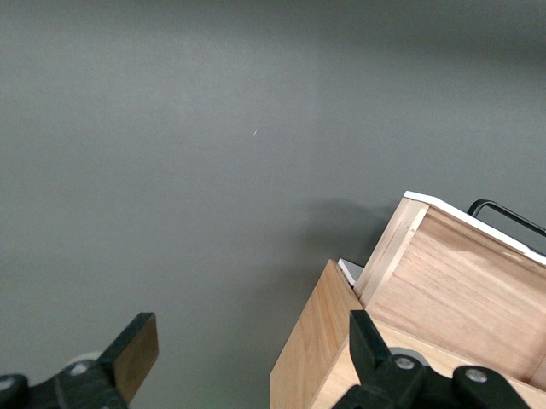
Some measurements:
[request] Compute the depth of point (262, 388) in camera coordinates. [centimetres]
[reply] It's about 63.9 cm away.
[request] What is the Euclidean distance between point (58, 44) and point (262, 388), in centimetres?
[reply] Best guess: 70.0 cm.
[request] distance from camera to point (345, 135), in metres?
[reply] Roughly 0.552 m from the viewpoint.
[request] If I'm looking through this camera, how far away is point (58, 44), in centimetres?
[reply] It's roughly 52.0 cm from the lens.
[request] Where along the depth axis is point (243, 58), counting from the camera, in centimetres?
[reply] Point (243, 58) sits about 52.7 cm away.
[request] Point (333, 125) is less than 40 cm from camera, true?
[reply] No
